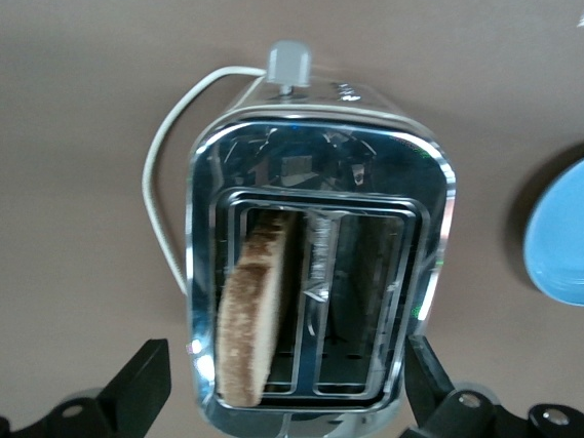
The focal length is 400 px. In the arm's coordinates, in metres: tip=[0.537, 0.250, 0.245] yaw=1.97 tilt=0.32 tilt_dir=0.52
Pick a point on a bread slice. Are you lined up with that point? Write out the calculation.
Bread slice: at (256, 293)
Going straight down, the gripper lands at: (292, 245)
Offset right in the picture ≈ -0.018 m
Offset up in the picture ≈ -0.002 m
Picture right, in the arm's axes = (cos(yaw), sin(yaw)) = (cos(1.97), sin(1.97)) = (-0.389, 0.921)
Picture up, in the arm's axes = (-sin(yaw), cos(yaw)) = (-0.921, -0.389)
Move = offset right × picture right + offset up × picture up = -0.018 × (-0.389, 0.921) + (-0.002) × (-0.921, -0.389) = (0.009, -0.016) m
Goal = tip + move = (0.537, 0.250) + (0.009, -0.016) = (0.546, 0.234) m
Distance to move = √(0.009² + (-0.016)²) = 0.018 m
Lined up (within 0.02 m)? 0.018 < 0.02, so yes
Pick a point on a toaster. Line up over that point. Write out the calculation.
Toaster: at (317, 148)
Going straight down, the gripper lands at: (292, 245)
Offset right in the picture ≈ 0.016 m
Offset up in the picture ≈ 0.064 m
Picture right, in the arm's axes = (cos(yaw), sin(yaw)) = (cos(1.97), sin(1.97)) = (-0.389, 0.921)
Picture up, in the arm's axes = (-sin(yaw), cos(yaw)) = (-0.921, -0.389)
Move = offset right × picture right + offset up × picture up = 0.016 × (-0.389, 0.921) + 0.064 × (-0.921, -0.389) = (-0.065, -0.010) m
Goal = tip + move = (0.537, 0.250) + (-0.065, -0.010) = (0.472, 0.240) m
Distance to move = √((-0.065)² + (-0.010)²) = 0.066 m
Lined up before the move (within 0.02 m)? 0.066 ≥ 0.02, so no
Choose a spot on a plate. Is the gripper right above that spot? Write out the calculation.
Plate: at (582, 237)
Going straight down, the gripper lands at: (292, 245)
Offset right in the picture ≈ 0.321 m
Offset up in the picture ≈ -0.101 m (measured in the arm's xy plane; from this camera angle, the point appears above the landing spot)
Picture right, in the arm's axes = (cos(yaw), sin(yaw)) = (cos(1.97), sin(1.97)) = (-0.389, 0.921)
Picture up, in the arm's axes = (-sin(yaw), cos(yaw)) = (-0.921, -0.389)
Move = offset right × picture right + offset up × picture up = 0.321 × (-0.389, 0.921) + (-0.101) × (-0.921, -0.389) = (-0.032, 0.335) m
Goal = tip + move = (0.537, 0.250) + (-0.032, 0.335) = (0.505, 0.585) m
Distance to move = √((-0.032)² + 0.335²) = 0.337 m
Lined up (within 0.02 m)? 0.337 ≥ 0.02, so no
